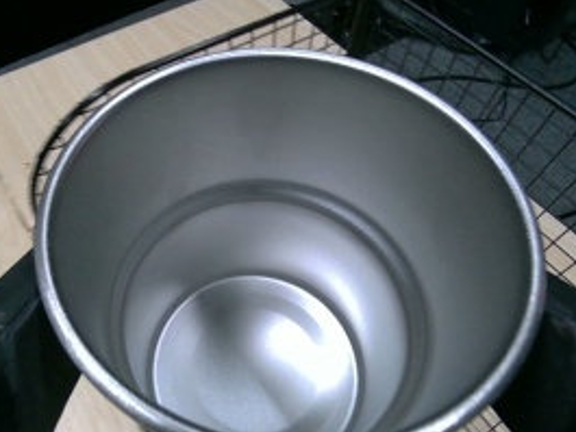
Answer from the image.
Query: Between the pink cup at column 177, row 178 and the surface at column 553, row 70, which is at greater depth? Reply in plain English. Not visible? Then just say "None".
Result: None
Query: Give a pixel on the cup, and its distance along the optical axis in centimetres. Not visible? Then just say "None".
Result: column 283, row 289, 12.6 centimeters
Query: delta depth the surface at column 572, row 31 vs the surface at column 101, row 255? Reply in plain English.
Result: About 163.6 centimeters further away.
